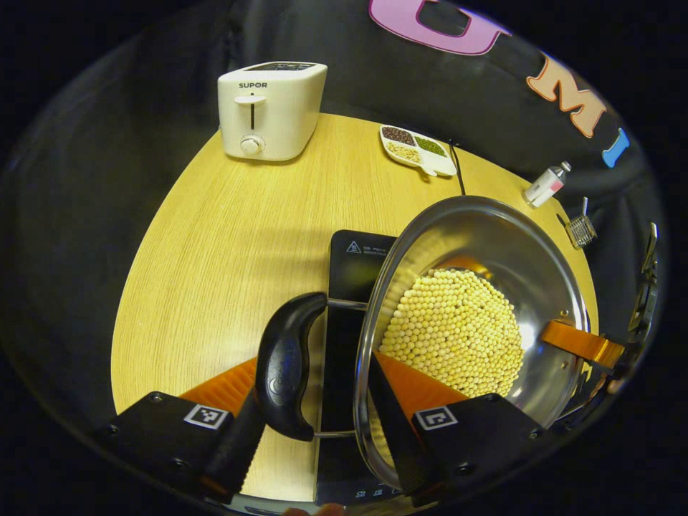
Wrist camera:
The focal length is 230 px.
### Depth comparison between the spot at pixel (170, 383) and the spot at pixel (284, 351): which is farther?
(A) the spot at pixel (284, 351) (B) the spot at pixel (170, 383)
B

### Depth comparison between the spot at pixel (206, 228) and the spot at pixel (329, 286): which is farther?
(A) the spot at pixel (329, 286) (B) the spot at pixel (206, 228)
B

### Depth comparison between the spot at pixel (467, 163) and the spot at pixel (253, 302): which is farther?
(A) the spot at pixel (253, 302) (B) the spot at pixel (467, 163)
B

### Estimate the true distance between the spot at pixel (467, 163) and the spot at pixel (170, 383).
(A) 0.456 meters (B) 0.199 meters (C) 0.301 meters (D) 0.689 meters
D

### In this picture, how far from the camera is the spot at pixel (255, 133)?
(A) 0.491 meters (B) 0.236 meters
B

